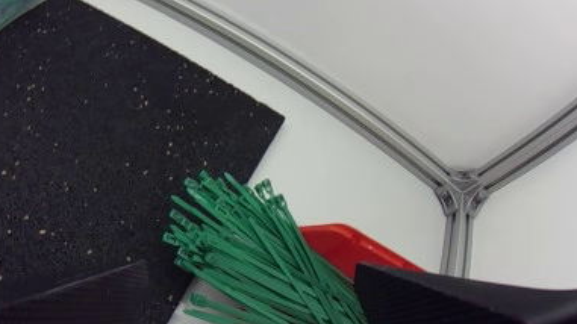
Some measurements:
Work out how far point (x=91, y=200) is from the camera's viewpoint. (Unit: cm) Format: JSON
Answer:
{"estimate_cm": 33.5}
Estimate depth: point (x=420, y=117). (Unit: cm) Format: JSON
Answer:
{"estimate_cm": 57.4}
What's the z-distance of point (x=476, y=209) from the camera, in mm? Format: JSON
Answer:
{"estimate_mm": 572}
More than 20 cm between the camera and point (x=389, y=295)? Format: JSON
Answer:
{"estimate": false}
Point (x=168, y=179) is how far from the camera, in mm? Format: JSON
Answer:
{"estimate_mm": 390}
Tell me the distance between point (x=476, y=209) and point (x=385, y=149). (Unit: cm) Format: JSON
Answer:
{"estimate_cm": 21.1}
